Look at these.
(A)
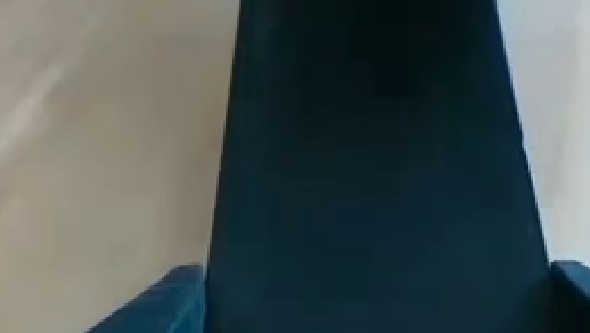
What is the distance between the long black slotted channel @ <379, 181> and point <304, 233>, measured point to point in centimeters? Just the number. 1.4
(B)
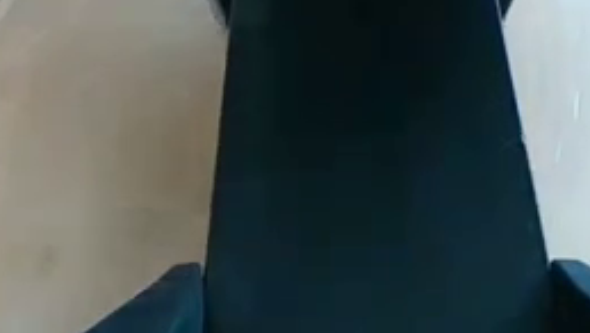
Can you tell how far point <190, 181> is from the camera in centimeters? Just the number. 17.3
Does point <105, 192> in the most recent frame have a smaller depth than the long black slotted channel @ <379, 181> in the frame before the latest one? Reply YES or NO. NO
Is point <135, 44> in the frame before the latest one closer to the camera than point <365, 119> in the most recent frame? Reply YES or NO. NO
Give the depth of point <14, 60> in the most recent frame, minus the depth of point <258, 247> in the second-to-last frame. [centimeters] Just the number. 9.8
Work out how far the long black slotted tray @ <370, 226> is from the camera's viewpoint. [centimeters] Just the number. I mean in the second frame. 10.1
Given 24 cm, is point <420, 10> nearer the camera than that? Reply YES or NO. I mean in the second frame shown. YES
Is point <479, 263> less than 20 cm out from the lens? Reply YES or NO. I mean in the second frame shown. YES
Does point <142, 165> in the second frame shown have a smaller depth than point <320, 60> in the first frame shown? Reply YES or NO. NO
